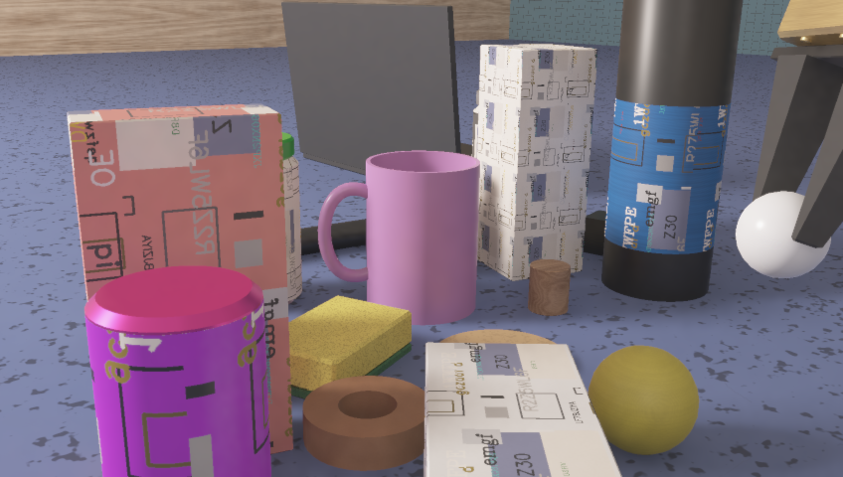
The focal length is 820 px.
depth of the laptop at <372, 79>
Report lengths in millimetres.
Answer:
Roughly 1024 millimeters.
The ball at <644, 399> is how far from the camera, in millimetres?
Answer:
Roughly 406 millimeters.
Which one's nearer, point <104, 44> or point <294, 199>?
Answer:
Point <294, 199>.
